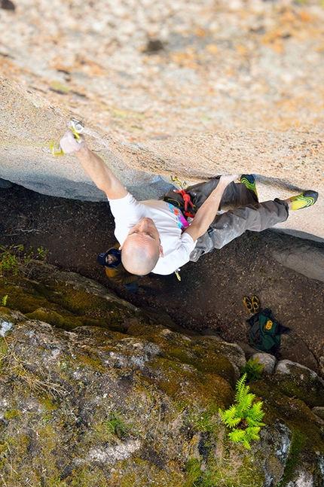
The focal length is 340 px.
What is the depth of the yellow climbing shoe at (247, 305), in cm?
624.6
